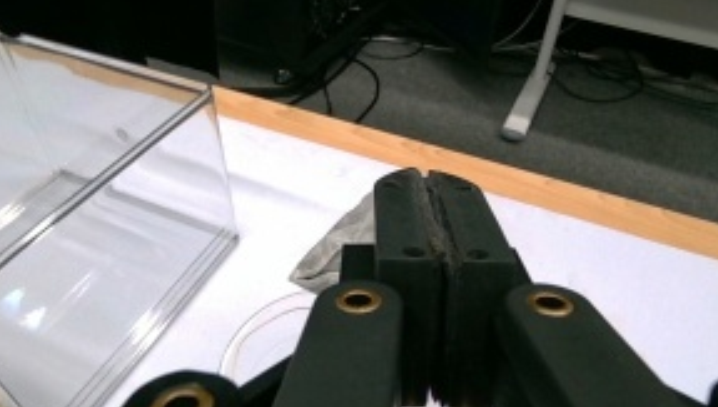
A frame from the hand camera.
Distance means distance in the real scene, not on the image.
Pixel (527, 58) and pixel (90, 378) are 196.8 cm apart.
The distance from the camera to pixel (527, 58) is 197.7 cm.
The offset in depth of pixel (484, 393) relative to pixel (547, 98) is -170.1 cm.
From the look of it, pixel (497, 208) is 37.9 cm from the camera.
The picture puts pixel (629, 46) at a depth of 197.9 cm.
